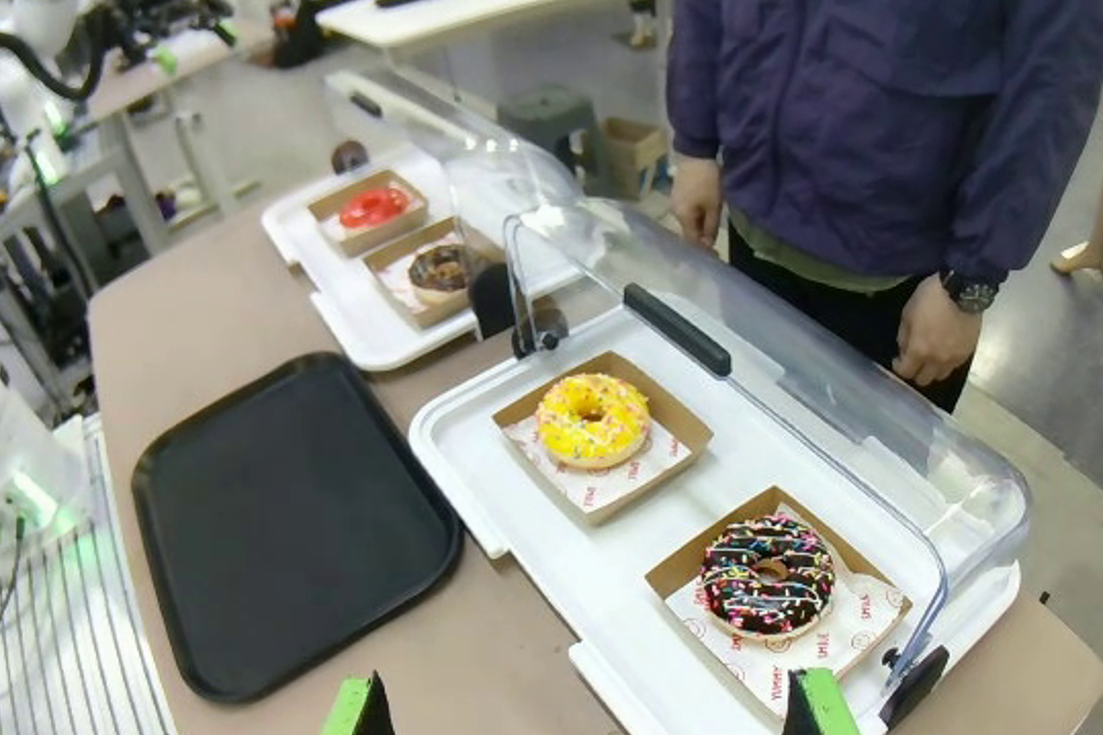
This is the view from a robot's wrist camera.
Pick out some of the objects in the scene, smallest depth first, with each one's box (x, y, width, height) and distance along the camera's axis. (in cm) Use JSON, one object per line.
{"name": "cardboard box", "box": [645, 487, 266, 230], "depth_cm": 49.1}
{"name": "chocolate donut with sprinkles", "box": [700, 514, 135, 127], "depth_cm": 49.3}
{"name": "clear plastic cover", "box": [332, 72, 697, 616], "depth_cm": 53.2}
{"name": "cardboard box", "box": [493, 352, 219, 172], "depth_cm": 58.5}
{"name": "black tray", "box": [133, 354, 329, 348], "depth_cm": 60.1}
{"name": "yellow donut", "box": [536, 375, 115, 96], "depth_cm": 61.3}
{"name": "black wristwatch", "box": [939, 268, 60, 47], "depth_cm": 65.6}
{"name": "white tray", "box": [262, 147, 315, 226], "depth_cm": 80.2}
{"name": "cardboard box", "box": [362, 217, 141, 111], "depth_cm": 83.1}
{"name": "red donut", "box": [340, 186, 71, 43], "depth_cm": 89.0}
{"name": "cardboard box", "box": [307, 170, 121, 88], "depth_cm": 92.1}
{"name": "gray plastic stool", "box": [497, 84, 119, 113], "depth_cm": 245.1}
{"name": "cardboard box", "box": [604, 117, 65, 84], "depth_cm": 257.9}

